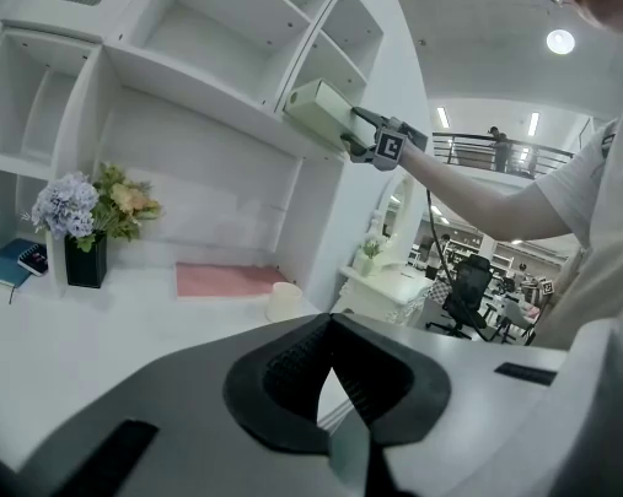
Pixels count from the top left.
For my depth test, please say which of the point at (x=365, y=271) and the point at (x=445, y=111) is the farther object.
The point at (x=445, y=111).

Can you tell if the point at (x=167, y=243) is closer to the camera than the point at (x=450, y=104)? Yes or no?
Yes.

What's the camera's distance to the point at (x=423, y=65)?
2.51 meters.

